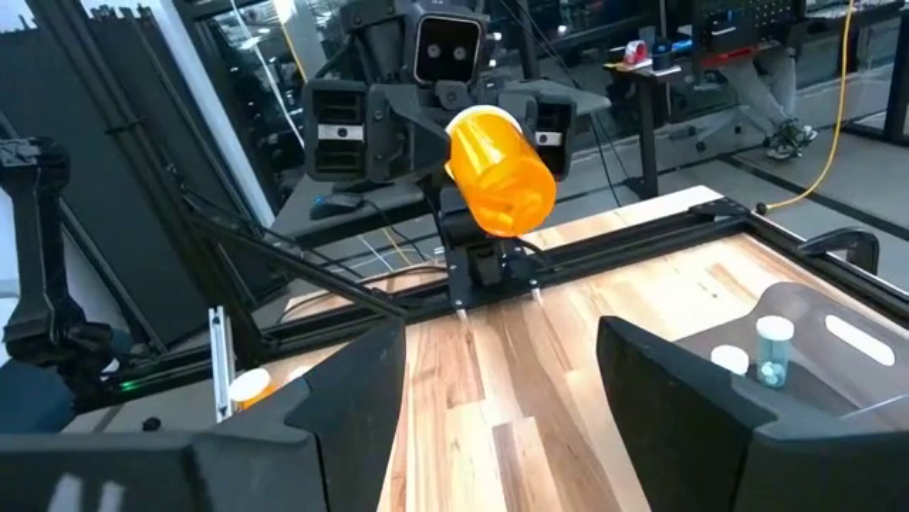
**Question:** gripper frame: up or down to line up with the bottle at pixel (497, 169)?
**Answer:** up

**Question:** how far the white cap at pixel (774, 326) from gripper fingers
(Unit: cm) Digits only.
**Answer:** 38.9

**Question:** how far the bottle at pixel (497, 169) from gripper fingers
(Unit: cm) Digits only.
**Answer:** 9.6

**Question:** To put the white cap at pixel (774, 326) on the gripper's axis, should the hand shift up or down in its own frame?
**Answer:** down

